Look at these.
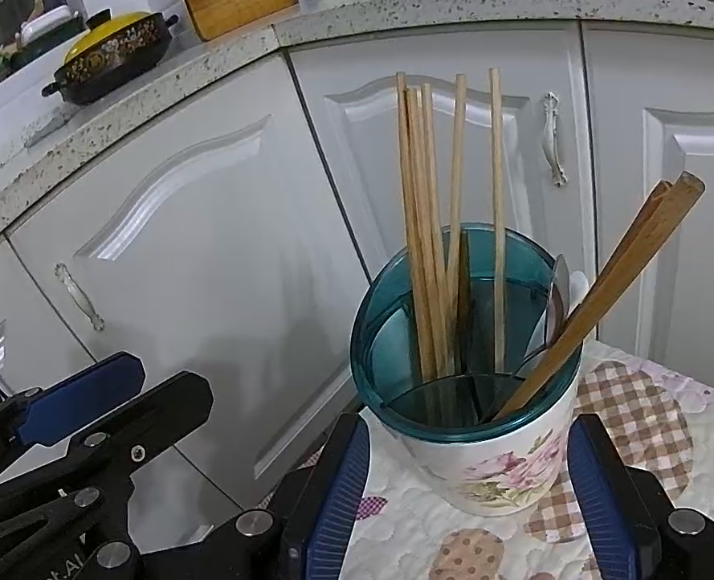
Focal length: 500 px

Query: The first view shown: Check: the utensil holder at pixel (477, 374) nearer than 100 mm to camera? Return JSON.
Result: {"result": false}
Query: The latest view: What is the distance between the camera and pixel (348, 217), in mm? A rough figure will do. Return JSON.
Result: {"result_mm": 857}
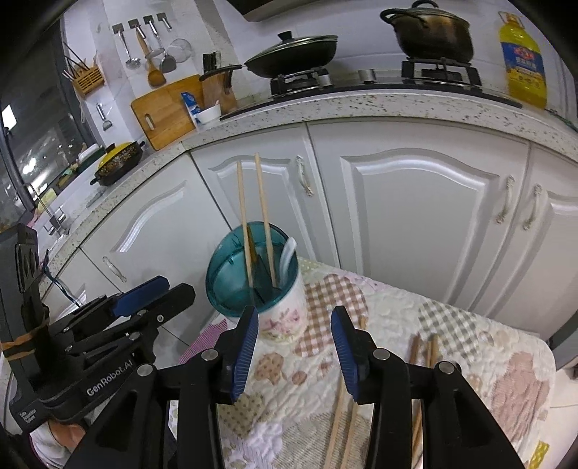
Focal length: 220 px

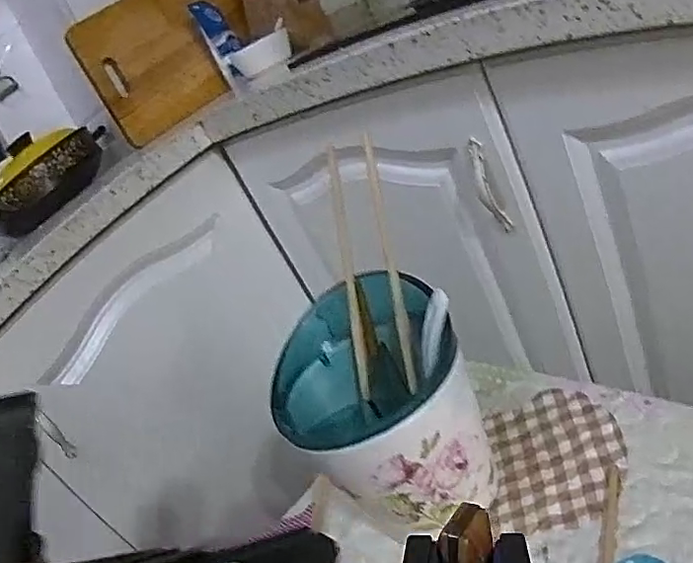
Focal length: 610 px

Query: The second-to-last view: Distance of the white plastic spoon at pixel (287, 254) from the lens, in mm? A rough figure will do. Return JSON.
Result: {"result_mm": 250}
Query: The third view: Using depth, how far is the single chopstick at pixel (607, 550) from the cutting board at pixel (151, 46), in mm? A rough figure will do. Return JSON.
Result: {"result_mm": 1100}
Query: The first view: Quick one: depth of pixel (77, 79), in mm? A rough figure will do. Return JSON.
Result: {"result_mm": 753}
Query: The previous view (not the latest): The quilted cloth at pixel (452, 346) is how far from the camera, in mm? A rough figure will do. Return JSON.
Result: {"result_mm": 221}
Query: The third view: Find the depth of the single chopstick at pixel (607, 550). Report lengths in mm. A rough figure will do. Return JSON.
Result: {"result_mm": 293}
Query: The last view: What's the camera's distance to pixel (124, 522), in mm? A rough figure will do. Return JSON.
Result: {"result_mm": 757}
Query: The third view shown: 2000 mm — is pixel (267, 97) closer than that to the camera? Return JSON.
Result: {"result": true}
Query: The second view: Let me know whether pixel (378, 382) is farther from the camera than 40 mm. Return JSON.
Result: {"result": true}
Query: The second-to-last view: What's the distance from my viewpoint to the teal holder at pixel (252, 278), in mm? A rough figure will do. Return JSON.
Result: {"result_mm": 307}
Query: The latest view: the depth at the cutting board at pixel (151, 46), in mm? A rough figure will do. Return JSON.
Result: {"result_mm": 1055}
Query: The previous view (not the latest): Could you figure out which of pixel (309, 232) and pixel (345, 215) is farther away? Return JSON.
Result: {"result": "pixel (309, 232)"}
